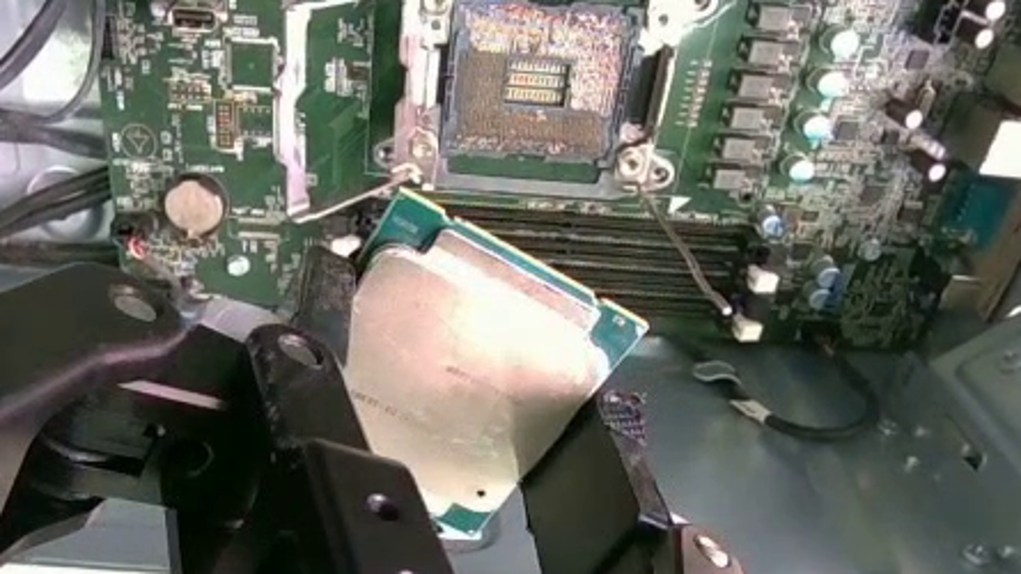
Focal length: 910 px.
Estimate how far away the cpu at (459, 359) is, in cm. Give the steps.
Real size: about 4.2 cm
Endpoints: (358, 277), (556, 437)
Size in the image = sqrt((556 - 358)^2 + (437 - 277)^2) = 255 px
Depth = focal length * real size / size in the image = 910 * 4.2 / 255 = 15.0 cm
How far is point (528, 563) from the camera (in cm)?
24.5
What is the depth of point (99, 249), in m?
0.35
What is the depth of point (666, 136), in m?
0.30
